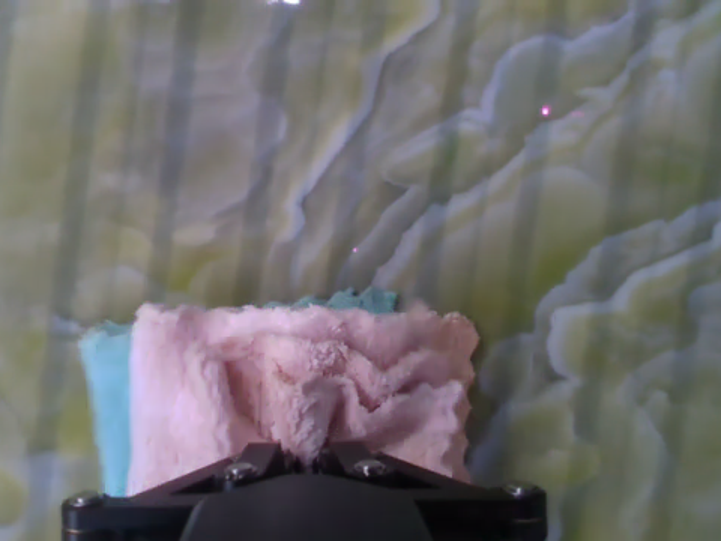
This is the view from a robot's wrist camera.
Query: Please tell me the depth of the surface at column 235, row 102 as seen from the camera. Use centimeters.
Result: Around 29.5 cm.
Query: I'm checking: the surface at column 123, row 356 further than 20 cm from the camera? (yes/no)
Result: Yes.
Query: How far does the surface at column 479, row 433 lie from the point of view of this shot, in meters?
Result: Around 0.312 m.
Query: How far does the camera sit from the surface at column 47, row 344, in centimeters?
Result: Around 29.6 cm.
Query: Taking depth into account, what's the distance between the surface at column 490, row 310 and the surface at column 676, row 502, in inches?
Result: Around 4.8 in.
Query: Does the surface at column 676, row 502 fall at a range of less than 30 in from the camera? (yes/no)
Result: Yes.
